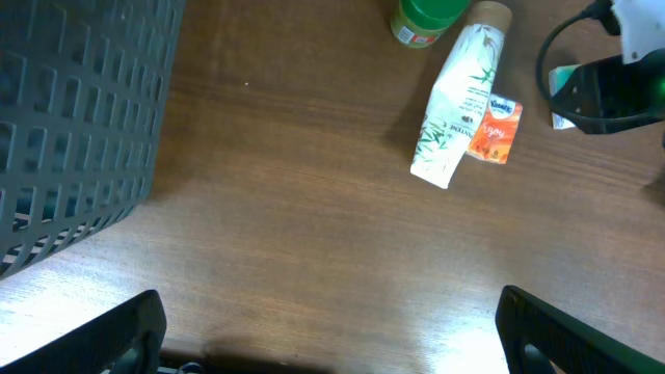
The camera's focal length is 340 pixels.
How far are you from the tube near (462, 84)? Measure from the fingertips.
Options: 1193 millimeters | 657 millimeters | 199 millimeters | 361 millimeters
361 millimeters
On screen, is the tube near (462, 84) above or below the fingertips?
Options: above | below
above
